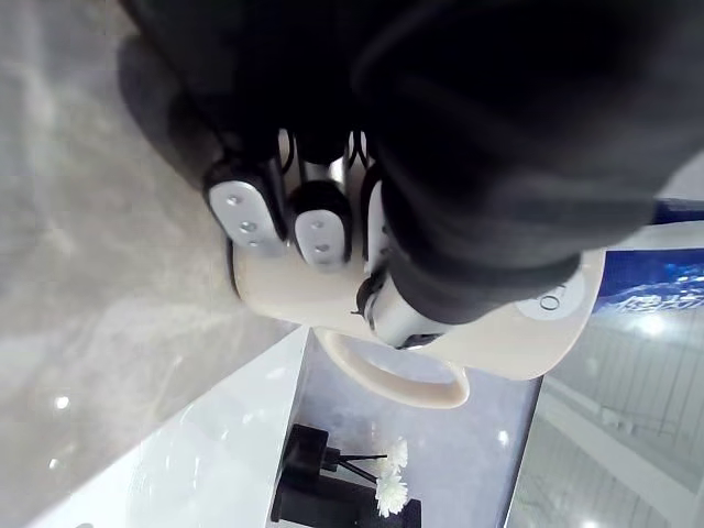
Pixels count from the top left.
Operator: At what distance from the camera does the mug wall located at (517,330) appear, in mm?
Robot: roughly 118 mm
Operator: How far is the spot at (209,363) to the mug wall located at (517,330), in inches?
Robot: roughly 4.9 in
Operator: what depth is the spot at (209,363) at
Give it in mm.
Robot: roughly 143 mm
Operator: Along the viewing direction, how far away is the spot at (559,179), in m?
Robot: roughly 0.049 m
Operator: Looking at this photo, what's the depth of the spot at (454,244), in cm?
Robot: roughly 6.2 cm
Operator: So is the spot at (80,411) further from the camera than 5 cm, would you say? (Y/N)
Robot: Y
